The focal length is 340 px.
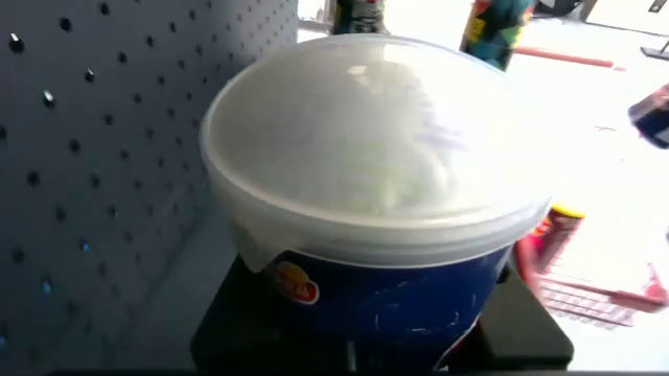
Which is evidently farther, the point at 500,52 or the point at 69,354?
the point at 500,52

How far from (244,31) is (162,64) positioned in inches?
5.59

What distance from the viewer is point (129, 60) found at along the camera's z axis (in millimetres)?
199

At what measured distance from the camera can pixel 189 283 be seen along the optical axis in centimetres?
26.6

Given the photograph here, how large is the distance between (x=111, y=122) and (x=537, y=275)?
0.658 meters

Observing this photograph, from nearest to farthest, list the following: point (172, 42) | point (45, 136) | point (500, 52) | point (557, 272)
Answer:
point (45, 136) → point (172, 42) → point (500, 52) → point (557, 272)

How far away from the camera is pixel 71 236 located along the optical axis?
0.183 meters

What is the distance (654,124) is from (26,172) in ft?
1.874

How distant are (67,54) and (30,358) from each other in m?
0.153

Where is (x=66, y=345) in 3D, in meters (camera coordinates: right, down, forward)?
(-0.150, 0.082, 0.191)

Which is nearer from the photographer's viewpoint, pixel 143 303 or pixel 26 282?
pixel 26 282

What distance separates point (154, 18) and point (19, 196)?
13.1 centimetres

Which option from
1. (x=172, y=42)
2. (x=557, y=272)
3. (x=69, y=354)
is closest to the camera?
(x=69, y=354)

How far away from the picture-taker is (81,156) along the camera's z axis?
180 mm

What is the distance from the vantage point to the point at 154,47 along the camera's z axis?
0.218 m

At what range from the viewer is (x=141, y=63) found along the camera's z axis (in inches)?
8.26

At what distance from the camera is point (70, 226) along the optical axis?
0.181m

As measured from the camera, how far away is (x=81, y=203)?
0.185 metres

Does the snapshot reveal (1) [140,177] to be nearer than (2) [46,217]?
No

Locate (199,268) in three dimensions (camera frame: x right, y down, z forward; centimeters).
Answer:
(-10.9, 5.8, 27.6)

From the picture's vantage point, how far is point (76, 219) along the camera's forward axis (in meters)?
0.185

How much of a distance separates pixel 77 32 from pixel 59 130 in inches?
1.90

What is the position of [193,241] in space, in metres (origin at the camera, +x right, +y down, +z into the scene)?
(-0.121, 0.038, 0.296)
